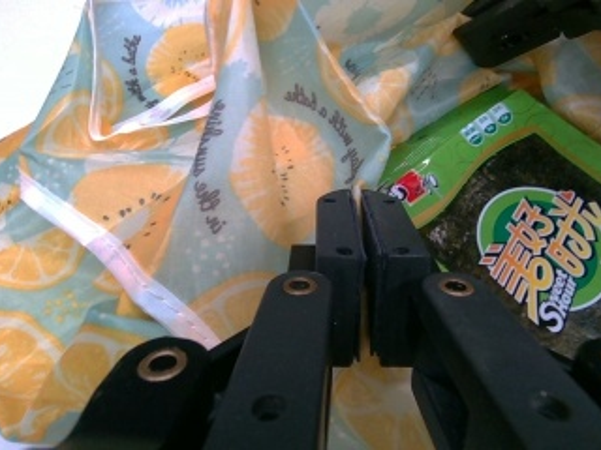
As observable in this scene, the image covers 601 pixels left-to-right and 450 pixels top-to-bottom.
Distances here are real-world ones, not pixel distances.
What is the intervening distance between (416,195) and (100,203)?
113 millimetres

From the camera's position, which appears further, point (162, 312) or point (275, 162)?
point (275, 162)

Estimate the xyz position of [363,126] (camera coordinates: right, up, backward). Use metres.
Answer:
(0.021, 0.032, -0.133)

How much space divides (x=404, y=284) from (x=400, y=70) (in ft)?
0.363

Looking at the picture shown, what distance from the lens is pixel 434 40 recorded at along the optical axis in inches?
6.47

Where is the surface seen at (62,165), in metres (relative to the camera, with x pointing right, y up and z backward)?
(-0.087, 0.022, -0.156)

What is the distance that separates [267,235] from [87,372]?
6.4cm

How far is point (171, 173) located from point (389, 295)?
0.337ft

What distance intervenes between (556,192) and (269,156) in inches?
4.49

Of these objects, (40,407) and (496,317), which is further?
(40,407)

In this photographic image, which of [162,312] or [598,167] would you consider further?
[598,167]

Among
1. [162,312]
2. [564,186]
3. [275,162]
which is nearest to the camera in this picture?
[162,312]

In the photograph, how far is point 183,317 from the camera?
4.21 inches

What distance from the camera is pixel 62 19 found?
0.798 feet

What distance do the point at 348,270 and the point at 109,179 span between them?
0.359 feet

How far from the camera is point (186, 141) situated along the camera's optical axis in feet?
0.544

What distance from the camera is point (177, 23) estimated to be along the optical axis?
0.180 m

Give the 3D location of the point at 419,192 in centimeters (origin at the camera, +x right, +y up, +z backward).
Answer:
(4.5, 1.2, -15.0)

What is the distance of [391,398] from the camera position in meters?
0.097

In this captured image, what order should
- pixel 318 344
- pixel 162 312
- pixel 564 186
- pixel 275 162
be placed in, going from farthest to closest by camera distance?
pixel 564 186
pixel 275 162
pixel 162 312
pixel 318 344

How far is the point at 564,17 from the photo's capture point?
0.144 meters

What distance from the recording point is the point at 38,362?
13.9cm

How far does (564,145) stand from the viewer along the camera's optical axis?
0.162m
